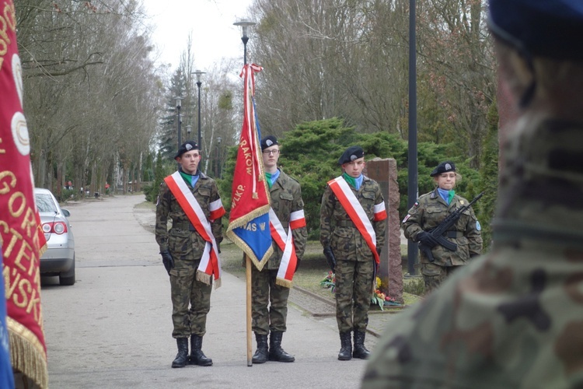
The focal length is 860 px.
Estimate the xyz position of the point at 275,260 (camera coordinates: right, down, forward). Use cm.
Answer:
(-15, 62, 809)

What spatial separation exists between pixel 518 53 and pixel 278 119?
36.5 metres

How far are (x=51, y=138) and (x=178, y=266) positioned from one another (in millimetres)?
40955

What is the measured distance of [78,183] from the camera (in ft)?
235

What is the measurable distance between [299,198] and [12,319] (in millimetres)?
5266

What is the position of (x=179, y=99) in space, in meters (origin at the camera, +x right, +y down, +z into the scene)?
(-4.96, -4.17, 37.78)

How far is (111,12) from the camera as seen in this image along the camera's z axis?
15.8 m

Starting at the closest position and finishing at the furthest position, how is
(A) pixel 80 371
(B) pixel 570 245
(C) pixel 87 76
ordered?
(B) pixel 570 245, (A) pixel 80 371, (C) pixel 87 76

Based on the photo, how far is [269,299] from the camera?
891 centimetres

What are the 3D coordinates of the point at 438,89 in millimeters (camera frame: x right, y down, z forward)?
(4466, -3170, 25953)

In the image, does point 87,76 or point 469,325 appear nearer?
point 469,325

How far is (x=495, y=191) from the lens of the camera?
11.3 meters

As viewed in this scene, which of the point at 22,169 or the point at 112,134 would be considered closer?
the point at 22,169

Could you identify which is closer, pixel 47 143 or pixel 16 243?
pixel 16 243

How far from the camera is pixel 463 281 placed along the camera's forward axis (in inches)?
42.4

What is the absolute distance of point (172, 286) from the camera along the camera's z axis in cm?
783

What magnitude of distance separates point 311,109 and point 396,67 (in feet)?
18.0

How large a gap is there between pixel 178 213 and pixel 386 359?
6.80 meters

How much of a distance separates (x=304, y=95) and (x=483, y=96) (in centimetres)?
1116

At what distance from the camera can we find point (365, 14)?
2816 centimetres

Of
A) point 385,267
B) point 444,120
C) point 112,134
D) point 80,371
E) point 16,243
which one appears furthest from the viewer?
point 112,134

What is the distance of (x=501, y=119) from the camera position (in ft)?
19.1

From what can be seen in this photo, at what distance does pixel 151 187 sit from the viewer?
6269cm
